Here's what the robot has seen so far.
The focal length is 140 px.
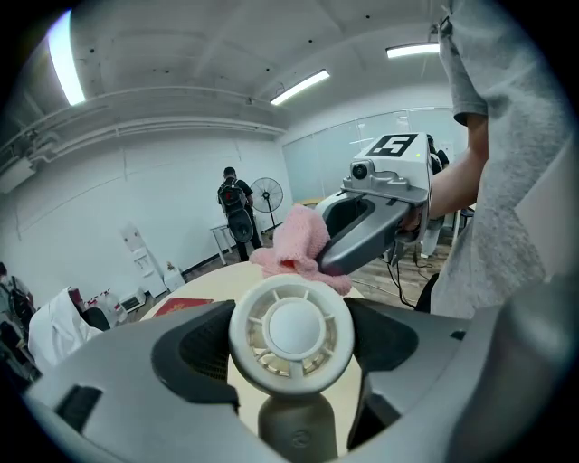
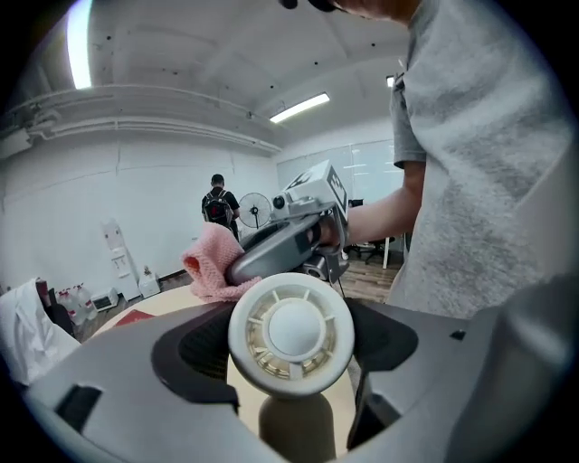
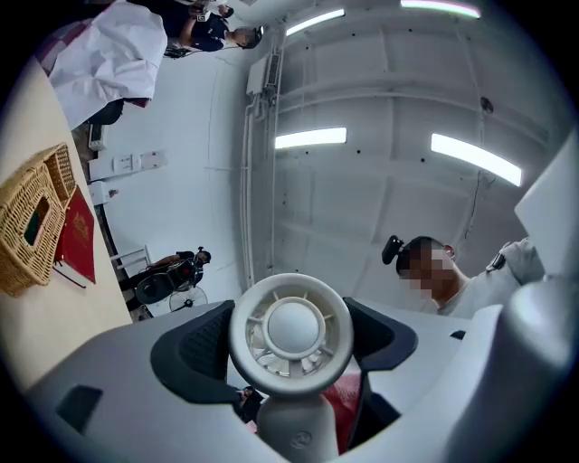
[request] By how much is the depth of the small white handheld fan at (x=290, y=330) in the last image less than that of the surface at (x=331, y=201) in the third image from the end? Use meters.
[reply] 0.09
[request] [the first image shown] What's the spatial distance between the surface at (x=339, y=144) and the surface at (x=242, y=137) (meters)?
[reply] 2.44
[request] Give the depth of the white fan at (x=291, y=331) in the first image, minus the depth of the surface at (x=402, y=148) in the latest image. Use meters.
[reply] -1.53
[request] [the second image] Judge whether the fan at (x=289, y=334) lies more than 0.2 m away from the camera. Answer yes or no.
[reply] No.
